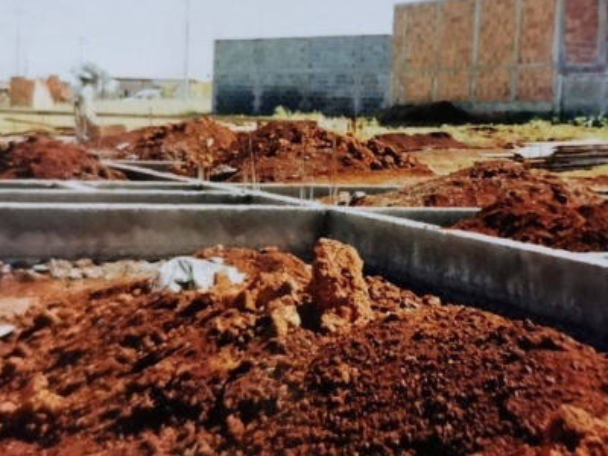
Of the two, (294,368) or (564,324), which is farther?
(564,324)

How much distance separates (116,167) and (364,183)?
3.17 m

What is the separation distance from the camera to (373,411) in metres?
3.84

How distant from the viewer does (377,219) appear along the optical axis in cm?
705

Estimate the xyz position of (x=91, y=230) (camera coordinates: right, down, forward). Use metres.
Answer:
(-1.54, 0.01, 7.30)

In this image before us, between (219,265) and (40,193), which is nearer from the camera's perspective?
(219,265)

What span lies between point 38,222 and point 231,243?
4.58ft

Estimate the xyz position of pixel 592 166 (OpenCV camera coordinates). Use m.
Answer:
(4.33, -0.92, 14.52)

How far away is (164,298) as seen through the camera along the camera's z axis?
223 inches

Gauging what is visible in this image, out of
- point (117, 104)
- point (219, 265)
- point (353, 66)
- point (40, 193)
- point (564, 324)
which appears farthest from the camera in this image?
point (117, 104)

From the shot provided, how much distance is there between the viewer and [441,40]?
29.8 m

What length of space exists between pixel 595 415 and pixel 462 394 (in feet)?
1.69

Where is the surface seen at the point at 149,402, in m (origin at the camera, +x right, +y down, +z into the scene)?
(-0.68, 0.77, 4.48)

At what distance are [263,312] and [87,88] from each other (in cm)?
1187

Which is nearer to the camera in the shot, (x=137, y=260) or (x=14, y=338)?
(x=14, y=338)

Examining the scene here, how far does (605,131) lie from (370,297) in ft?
50.4

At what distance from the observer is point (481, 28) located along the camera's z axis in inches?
1084

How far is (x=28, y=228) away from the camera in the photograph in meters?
7.19

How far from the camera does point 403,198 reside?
9.61 meters

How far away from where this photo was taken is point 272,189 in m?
10.2

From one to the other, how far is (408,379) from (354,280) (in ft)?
4.13

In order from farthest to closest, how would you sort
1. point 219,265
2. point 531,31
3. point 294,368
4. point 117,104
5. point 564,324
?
1. point 117,104
2. point 531,31
3. point 219,265
4. point 564,324
5. point 294,368

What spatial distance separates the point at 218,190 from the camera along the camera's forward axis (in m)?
9.38
